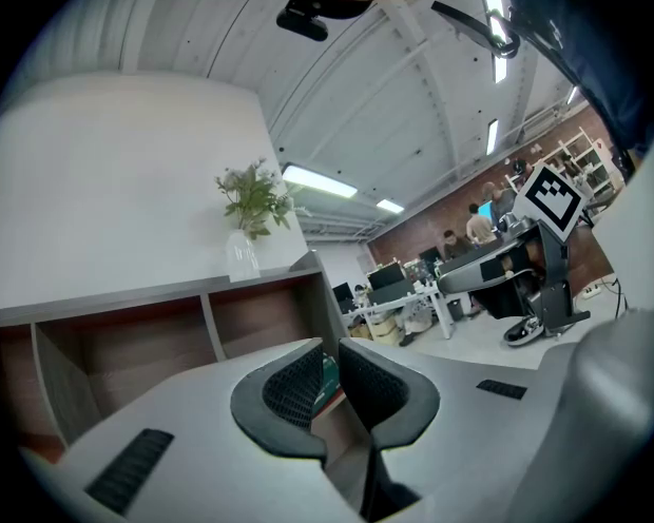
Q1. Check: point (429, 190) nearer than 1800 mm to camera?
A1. No.

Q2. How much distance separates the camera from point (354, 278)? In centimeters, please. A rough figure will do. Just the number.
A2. 429

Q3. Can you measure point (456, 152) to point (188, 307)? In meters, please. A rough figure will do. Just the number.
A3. 4.23

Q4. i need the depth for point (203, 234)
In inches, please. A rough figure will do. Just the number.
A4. 14

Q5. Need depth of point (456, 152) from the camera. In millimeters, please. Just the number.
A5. 2351

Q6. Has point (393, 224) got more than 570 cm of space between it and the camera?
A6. No.

